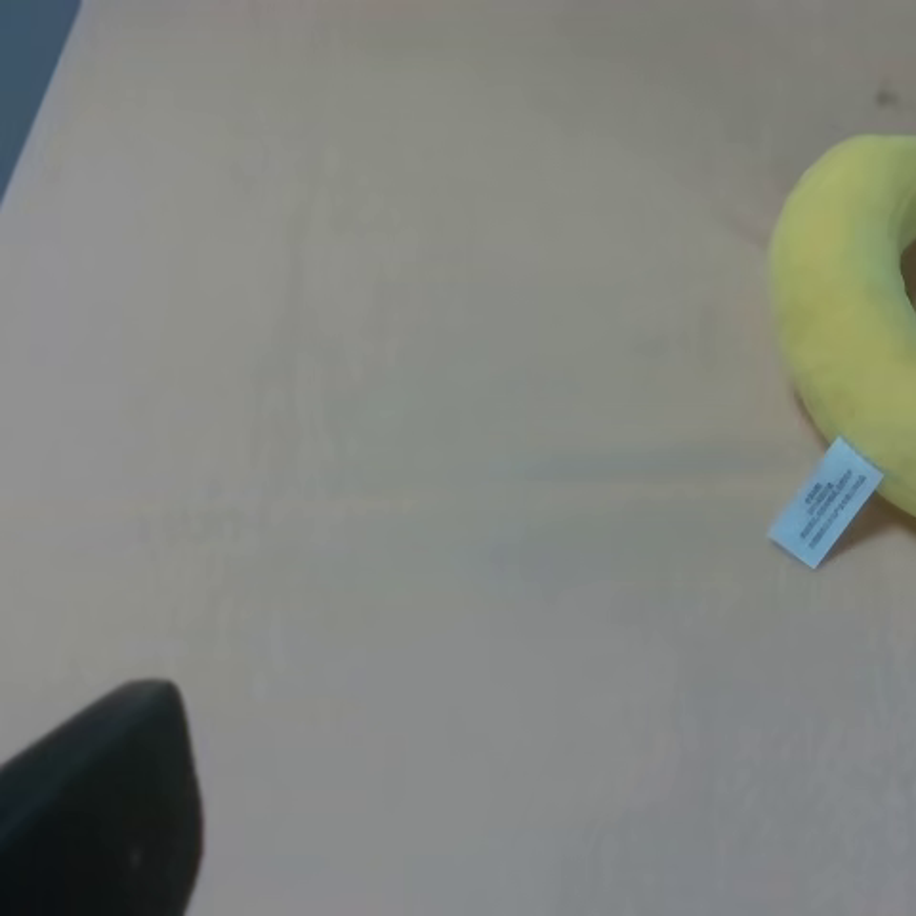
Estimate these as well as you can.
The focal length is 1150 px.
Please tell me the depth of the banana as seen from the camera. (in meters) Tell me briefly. It's roughly 0.367 m from the lens.
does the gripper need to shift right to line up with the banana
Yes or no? Yes
